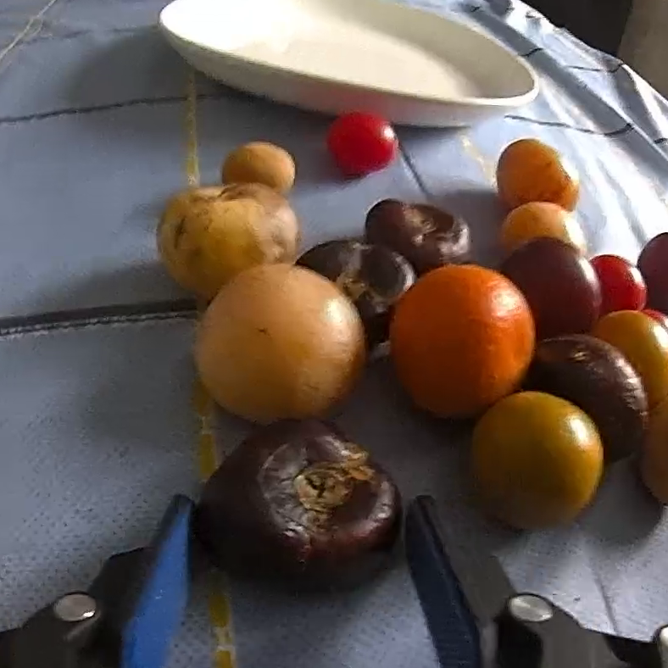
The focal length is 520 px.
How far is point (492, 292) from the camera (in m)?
0.135
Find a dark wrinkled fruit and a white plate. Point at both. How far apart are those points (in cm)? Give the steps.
Dark wrinkled fruit: pixel (297, 509), depth ≈ 11.3 cm
White plate: pixel (325, 49), depth ≈ 32.9 cm
Gap across the image ≈ 27.3 cm
Depth gap = 32.9 − 11.3 = 21.6 cm
Distance = √(gap across the image² + depth gap²) = √(27.3² + 21.6²) = 34.8 cm
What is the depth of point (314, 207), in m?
0.214
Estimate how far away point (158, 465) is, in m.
0.136
